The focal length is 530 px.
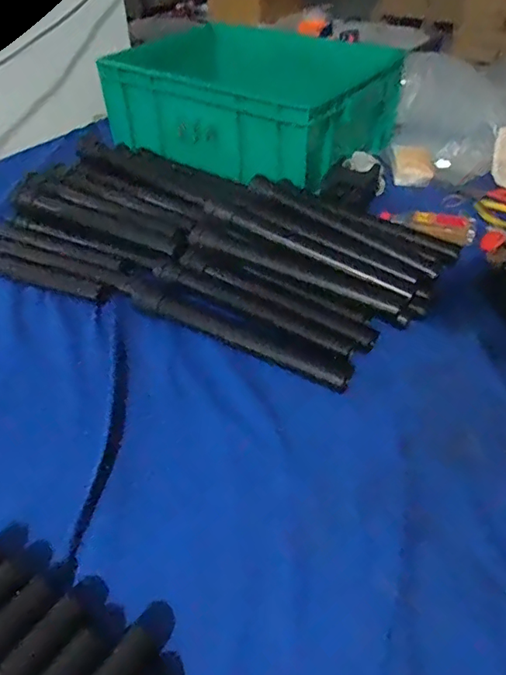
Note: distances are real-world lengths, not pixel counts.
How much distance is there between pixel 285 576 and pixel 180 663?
3.57 inches

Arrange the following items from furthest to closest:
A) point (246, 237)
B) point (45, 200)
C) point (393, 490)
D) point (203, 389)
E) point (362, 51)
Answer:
point (362, 51), point (45, 200), point (246, 237), point (203, 389), point (393, 490)

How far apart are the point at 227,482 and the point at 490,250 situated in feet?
1.48

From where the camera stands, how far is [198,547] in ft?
1.31

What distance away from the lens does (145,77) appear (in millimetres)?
813

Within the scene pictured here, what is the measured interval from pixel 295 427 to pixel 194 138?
52.5 centimetres

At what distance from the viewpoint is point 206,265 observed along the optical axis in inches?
24.57

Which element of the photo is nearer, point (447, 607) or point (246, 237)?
point (447, 607)

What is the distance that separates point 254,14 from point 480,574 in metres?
1.71

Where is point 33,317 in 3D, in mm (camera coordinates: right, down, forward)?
(-246, -22, 593)

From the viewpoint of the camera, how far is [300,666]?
34.0 centimetres

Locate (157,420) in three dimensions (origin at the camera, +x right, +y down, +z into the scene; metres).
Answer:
(-0.088, 0.077, 0.491)

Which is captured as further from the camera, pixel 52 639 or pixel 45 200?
pixel 45 200

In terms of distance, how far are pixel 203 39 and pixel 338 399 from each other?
0.81m

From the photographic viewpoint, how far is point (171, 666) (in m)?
0.33

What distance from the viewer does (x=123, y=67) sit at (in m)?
0.82

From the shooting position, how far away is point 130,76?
0.82 m

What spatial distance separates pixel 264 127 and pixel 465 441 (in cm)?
48.6

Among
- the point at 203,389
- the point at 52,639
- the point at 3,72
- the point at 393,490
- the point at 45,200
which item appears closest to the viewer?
the point at 52,639

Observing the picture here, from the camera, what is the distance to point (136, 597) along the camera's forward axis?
36.6 cm

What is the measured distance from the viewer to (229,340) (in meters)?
0.55

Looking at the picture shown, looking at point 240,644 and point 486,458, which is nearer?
point 240,644

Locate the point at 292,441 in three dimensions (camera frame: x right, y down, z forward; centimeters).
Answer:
(3.5, 9.1, 46.4)
